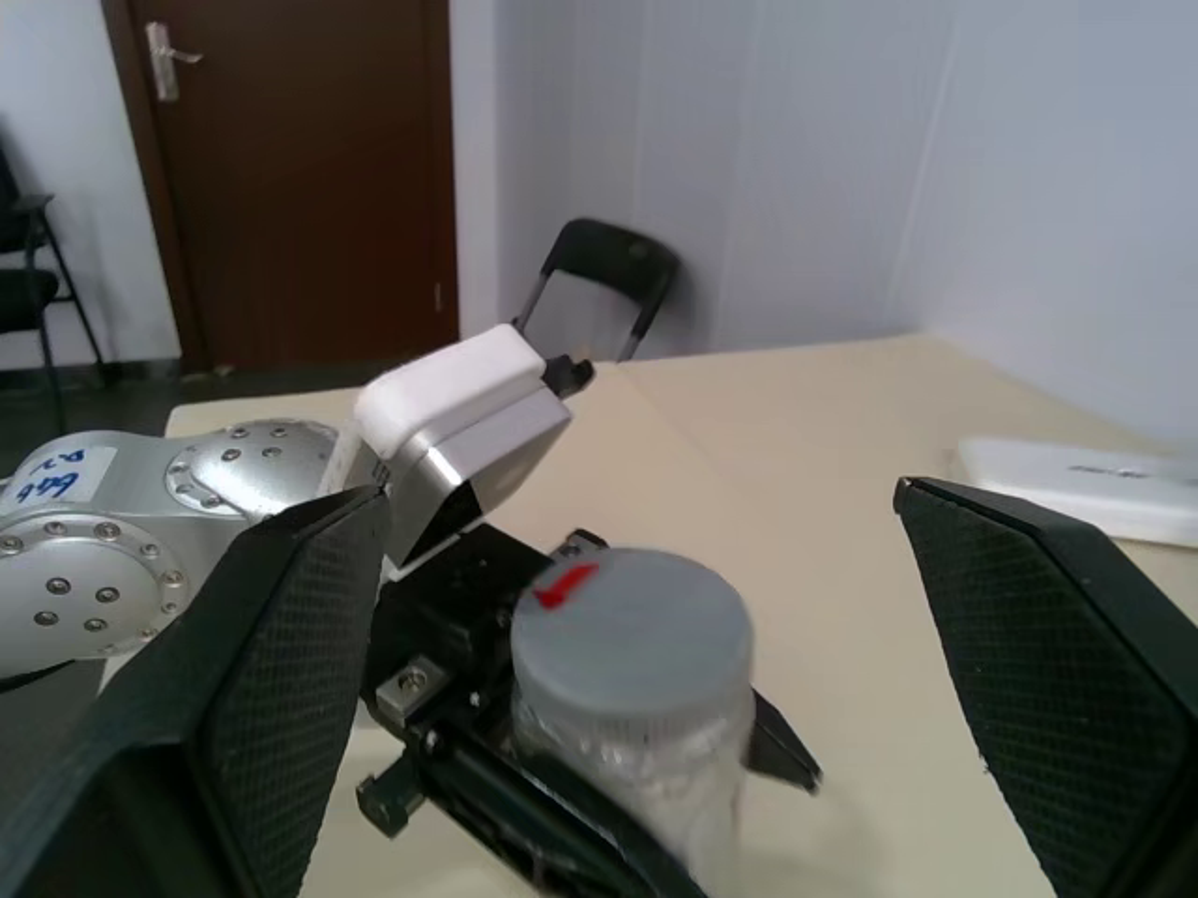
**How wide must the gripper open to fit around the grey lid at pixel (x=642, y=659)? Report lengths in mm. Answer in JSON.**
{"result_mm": 47}

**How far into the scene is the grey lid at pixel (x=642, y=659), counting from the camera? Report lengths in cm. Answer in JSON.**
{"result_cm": 14.0}

